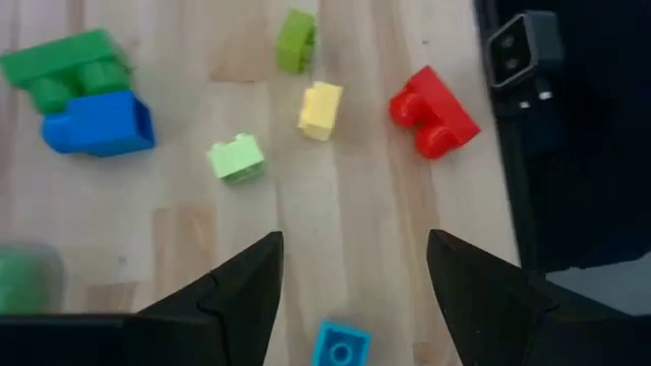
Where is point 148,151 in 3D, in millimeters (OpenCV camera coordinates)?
(-130, -25, 236)

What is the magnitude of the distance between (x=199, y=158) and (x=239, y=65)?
3.10 inches

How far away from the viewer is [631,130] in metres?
0.294

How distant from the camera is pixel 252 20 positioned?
262mm

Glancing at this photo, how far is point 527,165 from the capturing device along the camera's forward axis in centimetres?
27.5

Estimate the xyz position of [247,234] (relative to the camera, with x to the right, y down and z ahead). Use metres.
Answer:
(-0.058, 0.034, 0.236)

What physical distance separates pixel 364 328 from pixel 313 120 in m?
0.153

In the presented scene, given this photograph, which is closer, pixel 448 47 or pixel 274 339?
pixel 274 339

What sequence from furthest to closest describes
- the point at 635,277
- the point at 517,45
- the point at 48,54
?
the point at 635,277 > the point at 517,45 > the point at 48,54

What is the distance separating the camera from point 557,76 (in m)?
0.292

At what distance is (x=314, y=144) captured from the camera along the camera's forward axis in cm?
25.3

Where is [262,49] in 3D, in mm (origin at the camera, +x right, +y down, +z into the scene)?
(-52, -108, 259)

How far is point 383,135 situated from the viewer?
0.860ft

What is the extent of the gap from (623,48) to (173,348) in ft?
1.388

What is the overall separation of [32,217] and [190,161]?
108mm

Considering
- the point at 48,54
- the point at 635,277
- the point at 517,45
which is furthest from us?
the point at 635,277

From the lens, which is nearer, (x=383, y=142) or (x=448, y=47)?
(x=383, y=142)

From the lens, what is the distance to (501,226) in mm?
264

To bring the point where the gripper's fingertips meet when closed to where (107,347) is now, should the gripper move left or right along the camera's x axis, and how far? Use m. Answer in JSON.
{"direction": "left", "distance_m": 0.034}

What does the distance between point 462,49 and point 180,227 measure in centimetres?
27.0

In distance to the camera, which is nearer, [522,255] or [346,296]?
[346,296]

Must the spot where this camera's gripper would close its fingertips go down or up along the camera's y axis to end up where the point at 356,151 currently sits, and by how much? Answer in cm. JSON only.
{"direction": "up", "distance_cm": 4.6}

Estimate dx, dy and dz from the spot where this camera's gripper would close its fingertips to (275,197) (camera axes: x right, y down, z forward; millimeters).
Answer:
(-49, -11, 133)

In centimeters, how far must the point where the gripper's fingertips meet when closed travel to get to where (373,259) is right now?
14.3

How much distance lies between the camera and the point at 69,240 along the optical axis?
220mm

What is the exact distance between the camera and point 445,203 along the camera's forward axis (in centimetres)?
26.0

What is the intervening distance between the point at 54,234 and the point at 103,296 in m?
0.053
